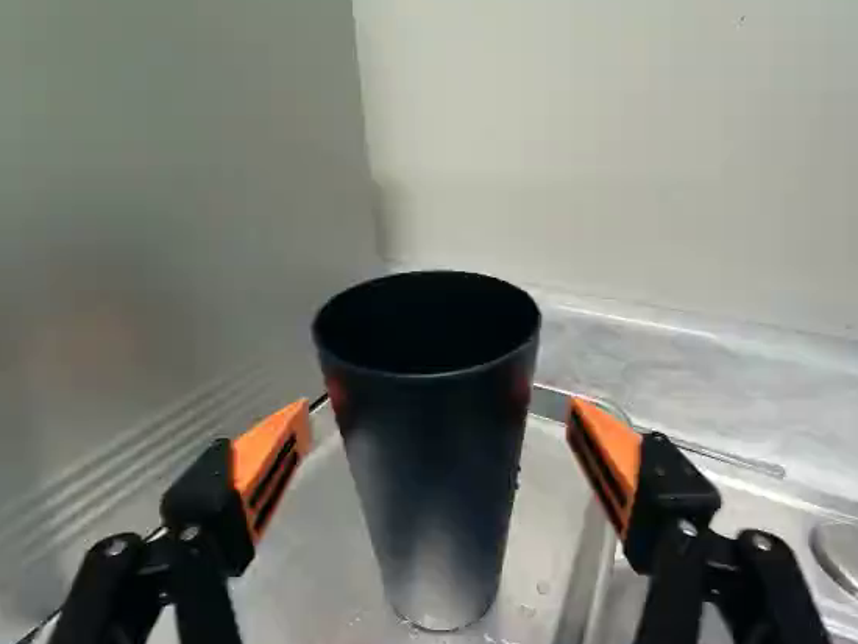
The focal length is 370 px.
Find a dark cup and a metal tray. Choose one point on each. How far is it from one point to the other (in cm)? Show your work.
Dark cup: pixel (432, 454), depth ≈ 12.3 cm
Metal tray: pixel (312, 587), depth ≈ 21.6 cm
Offset in the image plane ≈ 13.0 cm
Depth offset = 21.6 − 12.3 = 9.3 cm
Distance = √(offset in the image plane² + depth offset²) = √(13.0² + 9.3²) = 16.0 cm
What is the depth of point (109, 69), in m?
0.155
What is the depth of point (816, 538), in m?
0.226
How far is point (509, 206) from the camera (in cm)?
33.6
